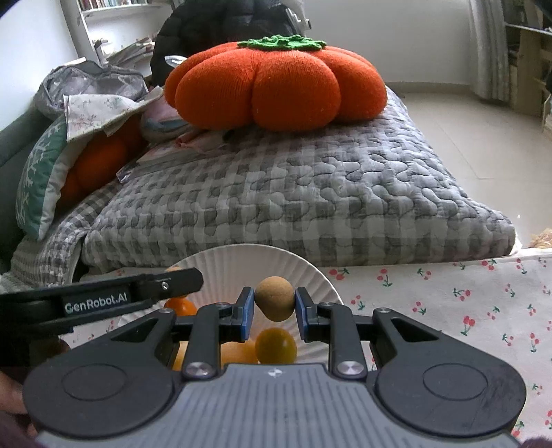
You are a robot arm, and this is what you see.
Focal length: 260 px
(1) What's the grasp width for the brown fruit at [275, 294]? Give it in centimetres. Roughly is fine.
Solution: approx. 2 centimetres
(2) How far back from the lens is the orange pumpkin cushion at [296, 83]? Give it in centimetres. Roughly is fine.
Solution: approx. 26 centimetres
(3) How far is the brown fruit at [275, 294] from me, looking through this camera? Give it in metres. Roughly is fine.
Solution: approx. 0.14 metres
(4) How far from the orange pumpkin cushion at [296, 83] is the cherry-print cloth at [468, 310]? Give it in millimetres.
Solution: approx. 297 millimetres
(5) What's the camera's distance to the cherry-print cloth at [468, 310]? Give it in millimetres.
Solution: approx. 166 millimetres
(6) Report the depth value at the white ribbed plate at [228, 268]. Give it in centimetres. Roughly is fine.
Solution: approx. 23 centimetres
